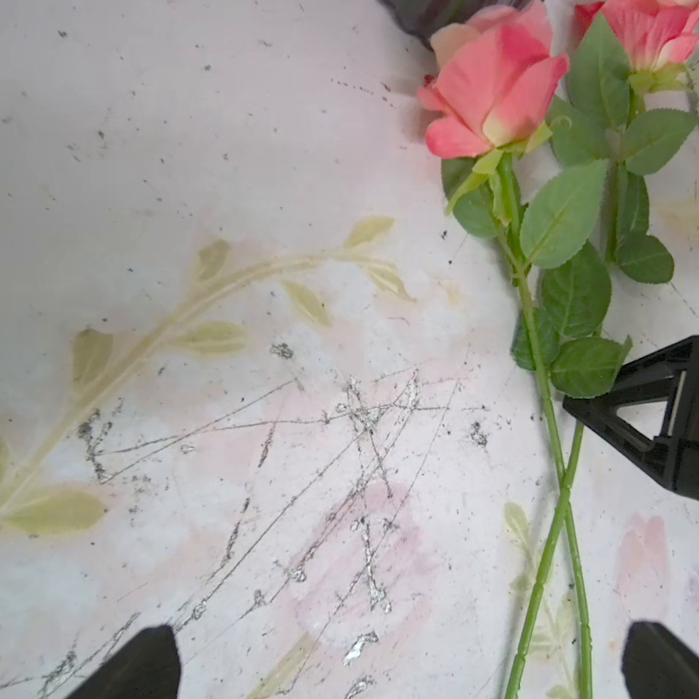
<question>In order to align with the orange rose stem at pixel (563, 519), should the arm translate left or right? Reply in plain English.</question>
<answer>Relative to the end effector, the orange rose stem at pixel (563, 519) falls on the right.</answer>
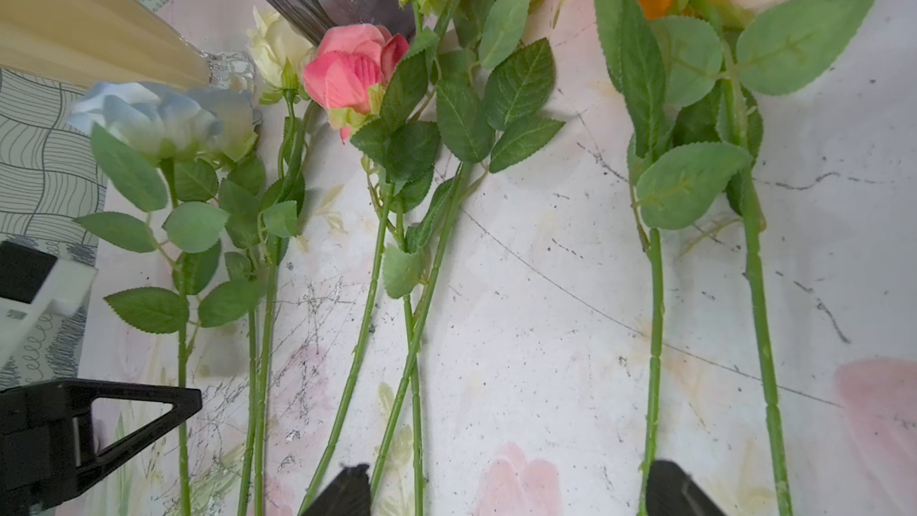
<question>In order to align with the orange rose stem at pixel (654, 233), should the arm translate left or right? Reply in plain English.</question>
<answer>Relative to the end effector, the orange rose stem at pixel (654, 233) falls on the right.</answer>
